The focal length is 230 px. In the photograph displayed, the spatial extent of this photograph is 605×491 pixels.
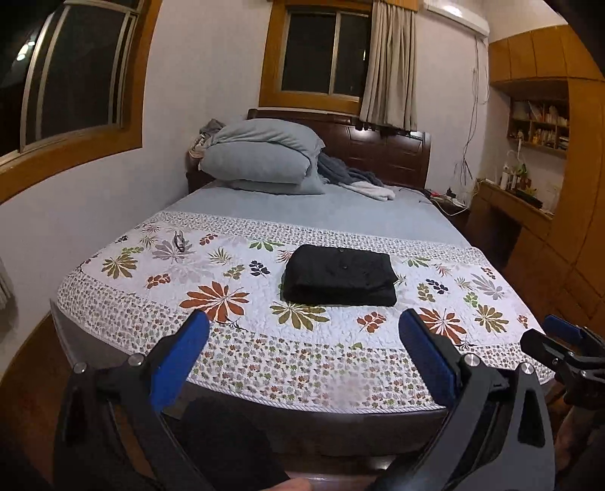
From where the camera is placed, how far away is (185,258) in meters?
0.718

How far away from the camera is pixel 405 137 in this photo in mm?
1942

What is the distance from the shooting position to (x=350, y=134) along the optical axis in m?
1.988

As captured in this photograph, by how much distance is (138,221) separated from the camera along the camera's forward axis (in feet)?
4.663

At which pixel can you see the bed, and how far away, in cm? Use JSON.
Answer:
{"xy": [378, 219], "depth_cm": 123.8}

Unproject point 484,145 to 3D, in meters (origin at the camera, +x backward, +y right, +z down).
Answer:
(-1.892, 2.112, -1.186)

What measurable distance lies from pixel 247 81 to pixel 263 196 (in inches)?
58.43

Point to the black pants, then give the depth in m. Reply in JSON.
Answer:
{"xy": [339, 274], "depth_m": 0.642}

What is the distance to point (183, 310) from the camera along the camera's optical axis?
1.658 ft

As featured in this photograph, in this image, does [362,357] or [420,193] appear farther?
[420,193]

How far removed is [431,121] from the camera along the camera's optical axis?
1861 millimetres

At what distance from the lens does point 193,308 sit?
0.527 m

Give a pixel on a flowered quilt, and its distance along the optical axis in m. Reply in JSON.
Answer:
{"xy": [235, 362], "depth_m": 0.428}

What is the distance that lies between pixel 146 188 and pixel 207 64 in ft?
4.460

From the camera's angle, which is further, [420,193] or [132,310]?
[420,193]

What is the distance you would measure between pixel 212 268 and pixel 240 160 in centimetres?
87.5

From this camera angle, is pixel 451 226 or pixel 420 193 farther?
pixel 420 193

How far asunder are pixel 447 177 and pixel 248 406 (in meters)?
2.654

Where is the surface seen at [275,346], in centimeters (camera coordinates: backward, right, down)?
(-48.2, -6.2, 22.1)

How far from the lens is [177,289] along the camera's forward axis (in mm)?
568
